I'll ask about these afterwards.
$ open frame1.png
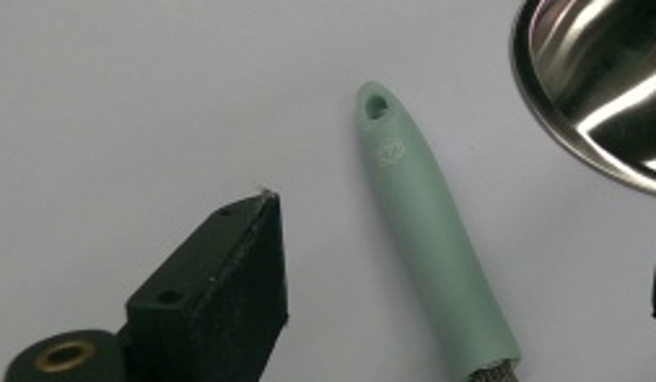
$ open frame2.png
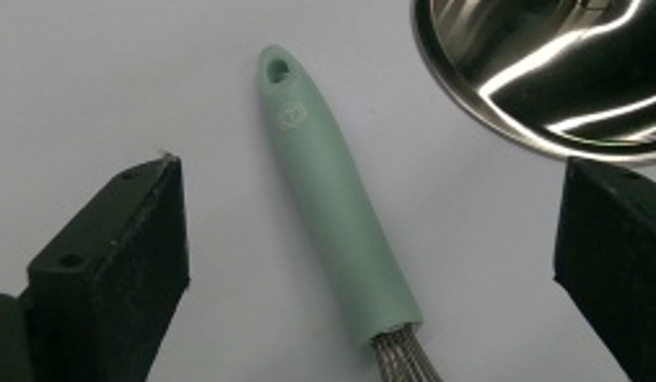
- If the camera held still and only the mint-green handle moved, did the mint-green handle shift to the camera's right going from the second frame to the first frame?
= yes
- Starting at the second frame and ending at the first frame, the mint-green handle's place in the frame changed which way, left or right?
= right
